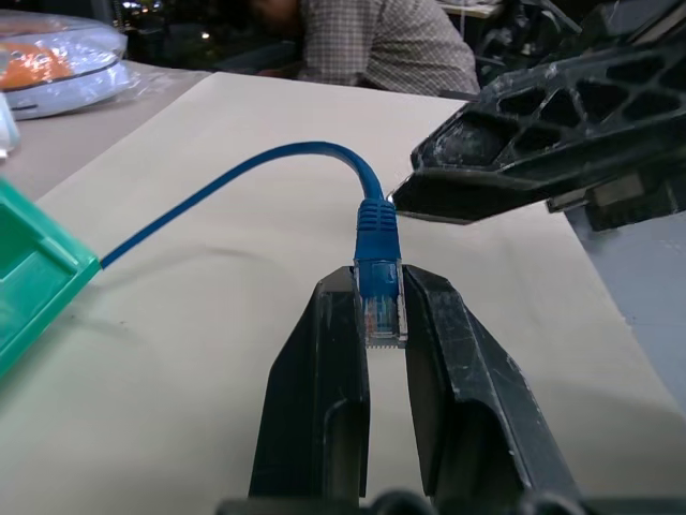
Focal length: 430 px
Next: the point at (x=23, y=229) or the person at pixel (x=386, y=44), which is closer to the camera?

the point at (x=23, y=229)

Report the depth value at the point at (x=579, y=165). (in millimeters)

98 mm

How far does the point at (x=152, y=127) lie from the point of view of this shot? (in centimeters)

40.8 cm

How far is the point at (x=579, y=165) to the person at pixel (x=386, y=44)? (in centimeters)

97.5 cm

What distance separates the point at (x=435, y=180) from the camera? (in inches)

3.9 in

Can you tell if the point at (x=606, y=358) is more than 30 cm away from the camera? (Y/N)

N

